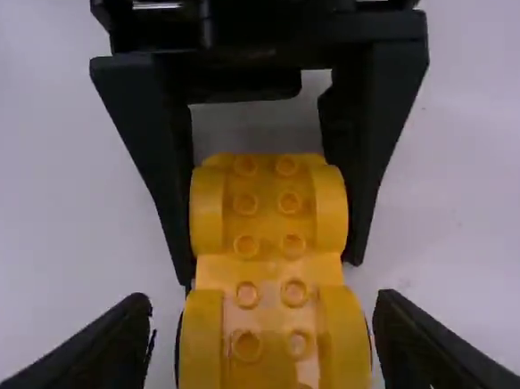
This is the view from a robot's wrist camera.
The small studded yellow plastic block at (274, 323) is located 2 cm from the end effector's fingertips.
